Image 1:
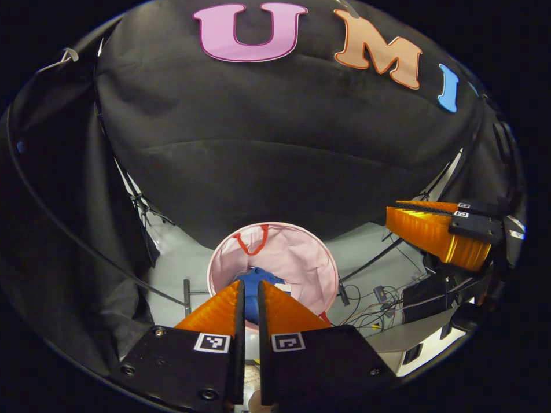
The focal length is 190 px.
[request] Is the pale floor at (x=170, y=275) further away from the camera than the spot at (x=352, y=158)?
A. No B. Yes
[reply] B
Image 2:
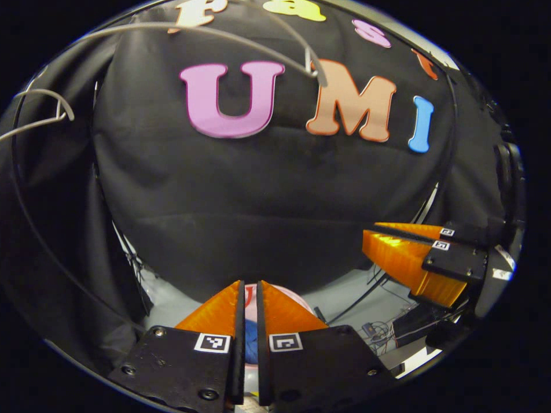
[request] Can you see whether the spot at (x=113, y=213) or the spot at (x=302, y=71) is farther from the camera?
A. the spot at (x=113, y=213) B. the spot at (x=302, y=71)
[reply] A
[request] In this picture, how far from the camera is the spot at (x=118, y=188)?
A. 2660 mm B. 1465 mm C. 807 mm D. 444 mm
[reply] D
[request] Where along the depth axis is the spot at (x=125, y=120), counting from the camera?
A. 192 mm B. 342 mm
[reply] B
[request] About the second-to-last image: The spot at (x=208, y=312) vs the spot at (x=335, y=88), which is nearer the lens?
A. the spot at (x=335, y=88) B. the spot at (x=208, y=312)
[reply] B
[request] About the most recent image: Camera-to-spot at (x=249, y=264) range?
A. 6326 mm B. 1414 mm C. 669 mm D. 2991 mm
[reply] C
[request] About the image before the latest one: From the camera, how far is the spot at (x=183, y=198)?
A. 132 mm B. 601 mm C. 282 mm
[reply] B
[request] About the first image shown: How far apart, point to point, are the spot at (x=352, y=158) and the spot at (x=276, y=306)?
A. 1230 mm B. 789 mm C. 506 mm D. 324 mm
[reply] C
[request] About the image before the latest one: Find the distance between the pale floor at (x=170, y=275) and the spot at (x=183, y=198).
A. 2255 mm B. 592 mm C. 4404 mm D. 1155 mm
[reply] B
